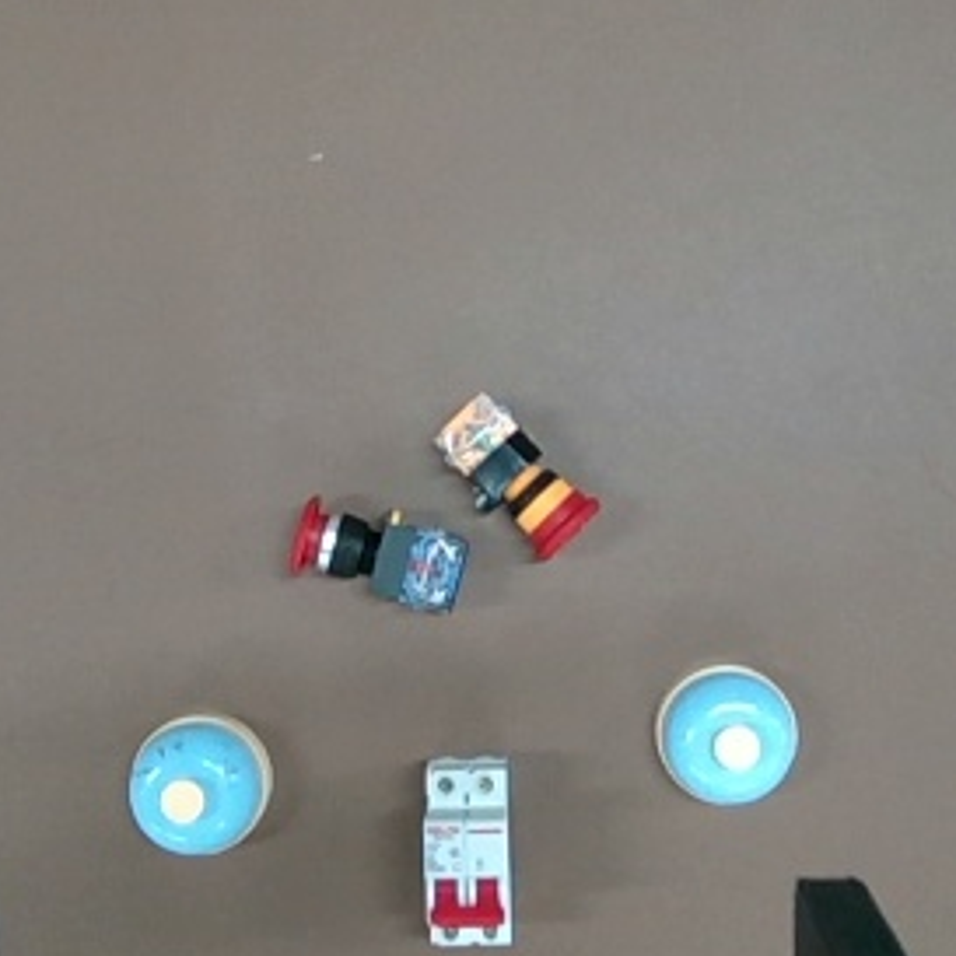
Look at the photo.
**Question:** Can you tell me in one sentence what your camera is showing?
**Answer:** I see two red-topped push-button switches, two round blue objects with pale centres and a white circuit breaker with a red lever on a plain greyish-brown surface, with a black shape at the lower right edge.

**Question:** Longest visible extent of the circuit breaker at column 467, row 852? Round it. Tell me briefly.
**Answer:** Around 0.08 meters long.

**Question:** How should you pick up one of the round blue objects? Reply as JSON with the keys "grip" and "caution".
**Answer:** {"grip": "close the fingers gently on opposite sides of the round rim", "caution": "the surface looks glossy and may be slippery, so lift slowly"}

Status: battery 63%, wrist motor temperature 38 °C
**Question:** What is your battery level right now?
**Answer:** It's at 63%.

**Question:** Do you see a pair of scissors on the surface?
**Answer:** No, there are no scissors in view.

